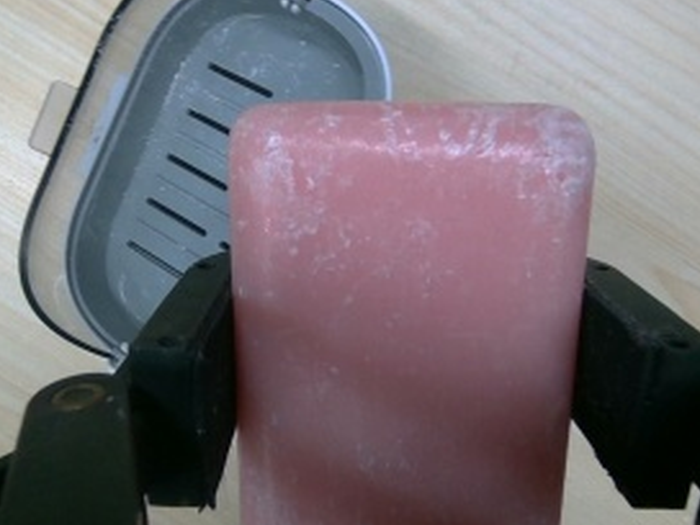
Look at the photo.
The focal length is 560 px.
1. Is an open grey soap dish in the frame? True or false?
true
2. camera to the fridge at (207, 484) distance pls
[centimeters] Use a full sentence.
This photo doesn't show any fridge.
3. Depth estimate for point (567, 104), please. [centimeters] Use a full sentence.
Looking through the camera, point (567, 104) is about 20.3 cm away.
